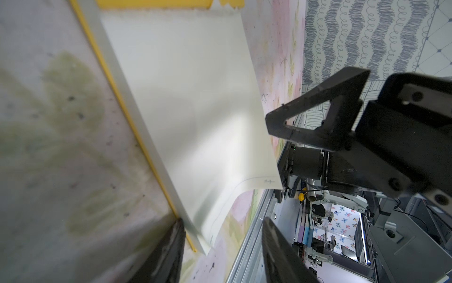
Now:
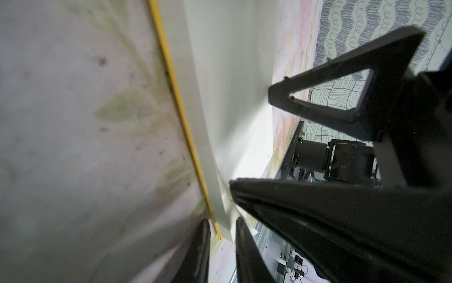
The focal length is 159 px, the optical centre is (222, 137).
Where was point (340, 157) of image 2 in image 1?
[337, 162]
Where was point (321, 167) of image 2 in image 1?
[317, 173]
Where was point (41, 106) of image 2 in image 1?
out of view
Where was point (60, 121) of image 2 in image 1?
out of view
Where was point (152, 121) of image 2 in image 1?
[52, 153]
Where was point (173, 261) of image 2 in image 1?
out of view
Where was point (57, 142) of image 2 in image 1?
out of view
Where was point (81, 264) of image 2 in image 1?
out of view
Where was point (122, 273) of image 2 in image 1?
out of view
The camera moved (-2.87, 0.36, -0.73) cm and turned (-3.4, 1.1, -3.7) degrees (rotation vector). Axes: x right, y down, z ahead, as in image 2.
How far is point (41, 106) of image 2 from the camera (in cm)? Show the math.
Same point in image 1: out of view, so can't triangulate
Estimated depth ≈ 3.2 cm
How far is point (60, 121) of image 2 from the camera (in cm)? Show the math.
Same point in image 1: out of view, so can't triangulate
Estimated depth ≈ 3.5 cm
